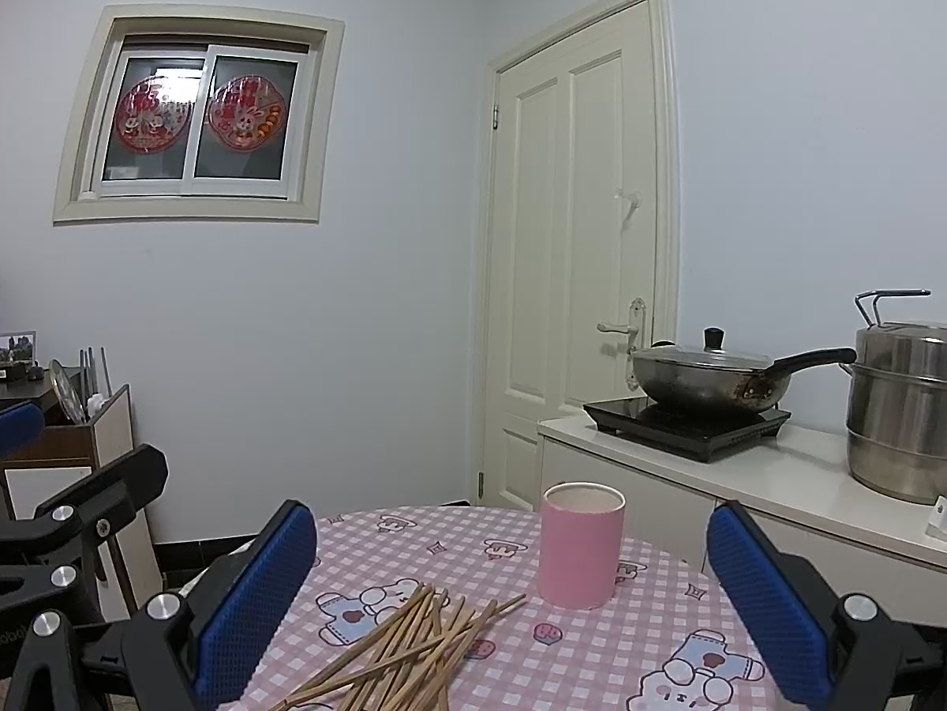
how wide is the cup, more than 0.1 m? no
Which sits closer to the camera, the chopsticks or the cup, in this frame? chopsticks
